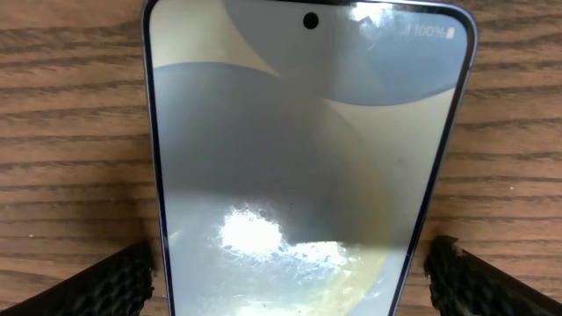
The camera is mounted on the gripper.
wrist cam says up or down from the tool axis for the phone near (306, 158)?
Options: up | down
up

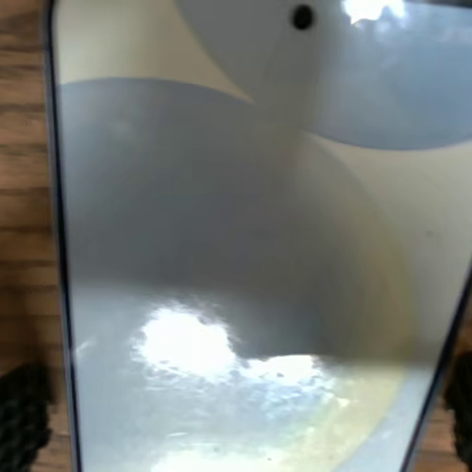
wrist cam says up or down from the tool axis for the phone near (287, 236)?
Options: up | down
up

